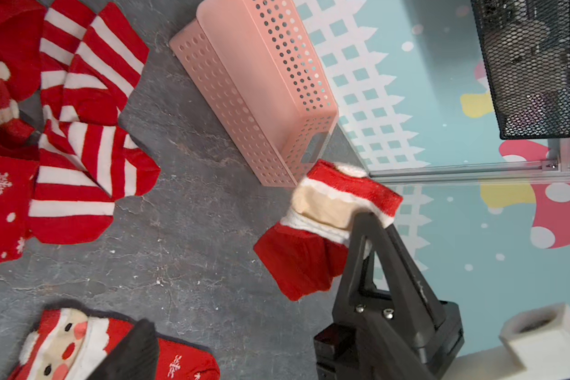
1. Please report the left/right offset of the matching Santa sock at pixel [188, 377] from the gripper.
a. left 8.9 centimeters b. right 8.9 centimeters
a
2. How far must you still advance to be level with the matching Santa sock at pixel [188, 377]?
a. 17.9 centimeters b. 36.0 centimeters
a
